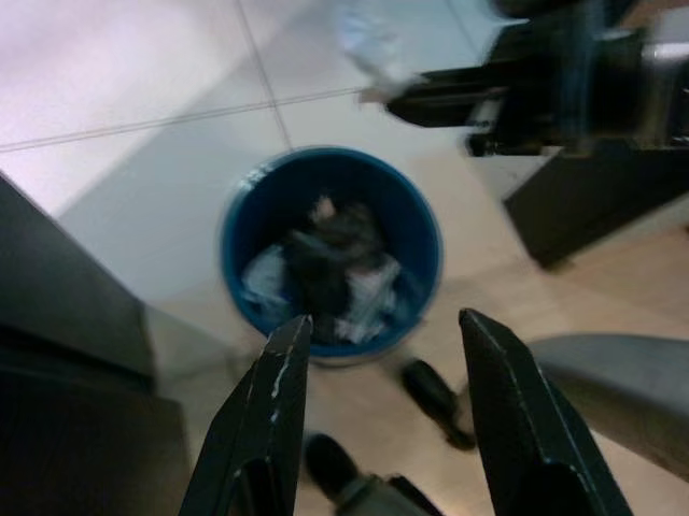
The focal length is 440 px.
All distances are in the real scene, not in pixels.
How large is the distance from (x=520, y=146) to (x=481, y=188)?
2.534 ft

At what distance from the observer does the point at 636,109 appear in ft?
0.617

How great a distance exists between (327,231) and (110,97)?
597mm

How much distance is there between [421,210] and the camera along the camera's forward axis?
1.949 ft

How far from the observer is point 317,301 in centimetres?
63.3

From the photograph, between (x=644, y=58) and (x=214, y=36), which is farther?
(x=214, y=36)

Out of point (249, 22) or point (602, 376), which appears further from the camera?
point (249, 22)

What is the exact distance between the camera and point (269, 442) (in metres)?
0.071

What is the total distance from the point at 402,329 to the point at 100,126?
2.449 ft

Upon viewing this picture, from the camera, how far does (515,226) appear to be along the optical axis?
3.026 ft

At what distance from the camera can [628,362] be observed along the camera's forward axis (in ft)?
1.151

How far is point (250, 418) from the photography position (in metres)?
0.075

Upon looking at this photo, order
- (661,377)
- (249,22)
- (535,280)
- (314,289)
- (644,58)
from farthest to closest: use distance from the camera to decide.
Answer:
(249,22) → (535,280) → (314,289) → (661,377) → (644,58)

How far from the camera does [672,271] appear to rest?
94.8 centimetres

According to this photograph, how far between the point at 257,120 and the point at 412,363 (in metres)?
0.587

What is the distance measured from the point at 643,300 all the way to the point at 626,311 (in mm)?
53

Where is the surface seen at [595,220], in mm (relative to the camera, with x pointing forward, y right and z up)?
(763, 433, 62)

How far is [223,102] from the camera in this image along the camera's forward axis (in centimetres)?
93.0

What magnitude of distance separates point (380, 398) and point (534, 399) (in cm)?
71.5

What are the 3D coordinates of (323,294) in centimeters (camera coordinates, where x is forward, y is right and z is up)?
(62.8, -3.6, -5.4)

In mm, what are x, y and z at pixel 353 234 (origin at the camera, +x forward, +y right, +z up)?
(652, 8, 32)

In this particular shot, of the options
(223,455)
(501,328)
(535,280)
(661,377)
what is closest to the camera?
(223,455)

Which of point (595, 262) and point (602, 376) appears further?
point (595, 262)
